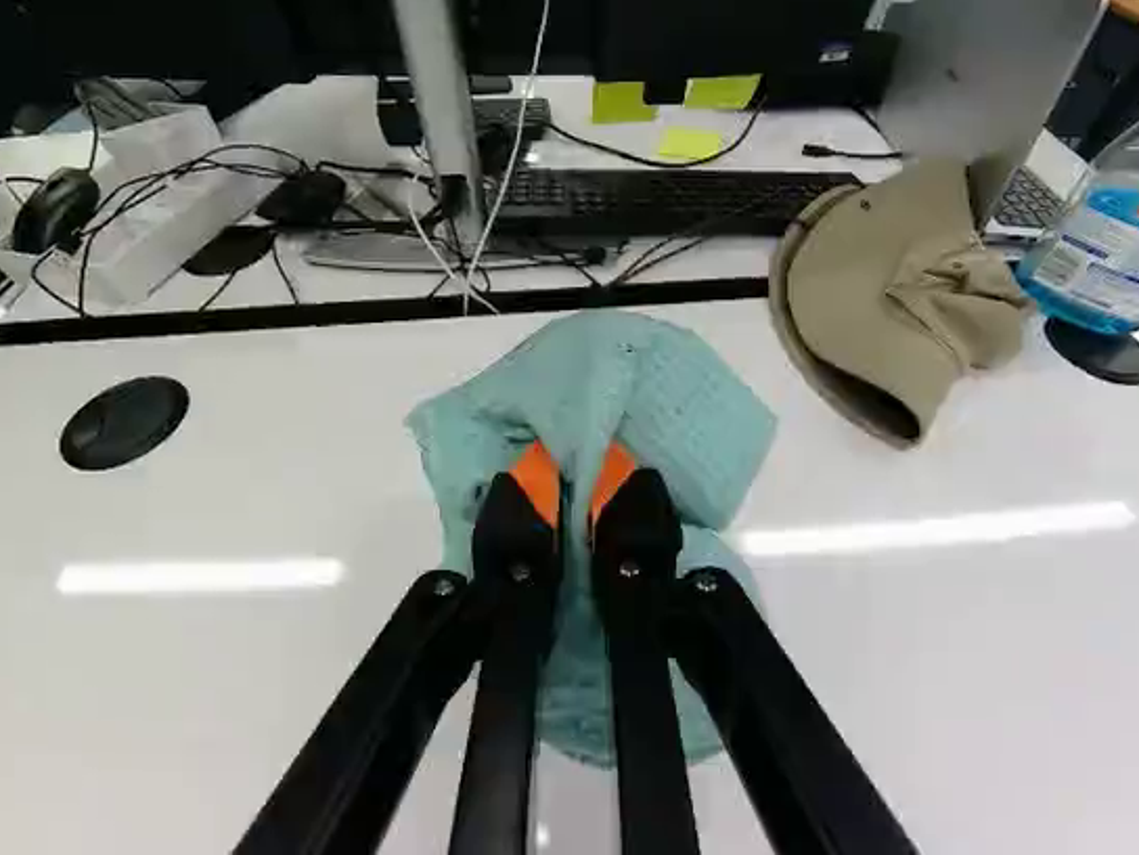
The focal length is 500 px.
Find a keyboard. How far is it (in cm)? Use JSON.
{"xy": [572, 204], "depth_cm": 52.6}
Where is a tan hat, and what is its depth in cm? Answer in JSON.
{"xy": [892, 300], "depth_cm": 43.7}
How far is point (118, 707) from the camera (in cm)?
25.6
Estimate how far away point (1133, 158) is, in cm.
37.8
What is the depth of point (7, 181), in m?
0.65
